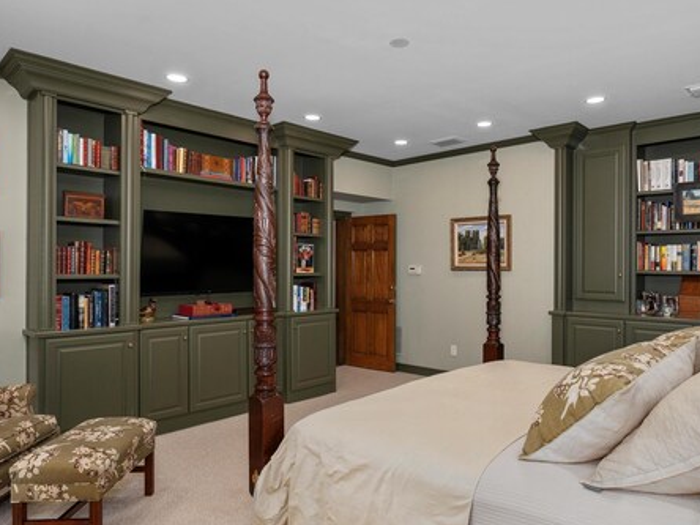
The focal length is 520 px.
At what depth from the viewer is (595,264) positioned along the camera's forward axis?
496 cm

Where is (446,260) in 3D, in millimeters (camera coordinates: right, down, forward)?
(1138, -13, 6105)

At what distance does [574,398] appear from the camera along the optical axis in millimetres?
1564

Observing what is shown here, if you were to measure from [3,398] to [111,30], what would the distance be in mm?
2149

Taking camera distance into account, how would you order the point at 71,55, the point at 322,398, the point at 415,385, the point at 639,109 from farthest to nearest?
the point at 322,398, the point at 639,109, the point at 71,55, the point at 415,385

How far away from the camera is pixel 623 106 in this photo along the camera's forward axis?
4.34 meters

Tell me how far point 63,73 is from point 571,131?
13.7 feet

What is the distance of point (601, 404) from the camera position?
1.50 m

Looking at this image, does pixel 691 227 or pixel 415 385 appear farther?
pixel 691 227

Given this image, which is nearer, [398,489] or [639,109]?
[398,489]

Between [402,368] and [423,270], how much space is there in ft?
4.13

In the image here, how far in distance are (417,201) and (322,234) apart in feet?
4.92

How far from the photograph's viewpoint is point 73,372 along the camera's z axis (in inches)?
144

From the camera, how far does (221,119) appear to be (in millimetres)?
4703

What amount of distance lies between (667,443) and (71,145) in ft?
13.0

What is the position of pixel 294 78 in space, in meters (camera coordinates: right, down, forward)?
(-0.39, -1.30, 3.79)

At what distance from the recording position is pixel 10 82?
3.69m

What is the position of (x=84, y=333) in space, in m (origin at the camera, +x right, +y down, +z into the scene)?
(-1.87, 0.50, 3.74)

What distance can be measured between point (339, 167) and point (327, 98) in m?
1.85

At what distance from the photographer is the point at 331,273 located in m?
5.54

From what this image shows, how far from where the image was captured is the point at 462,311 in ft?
19.5

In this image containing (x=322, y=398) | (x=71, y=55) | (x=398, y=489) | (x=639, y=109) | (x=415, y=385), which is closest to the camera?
(x=398, y=489)

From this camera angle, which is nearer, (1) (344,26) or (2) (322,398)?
(1) (344,26)
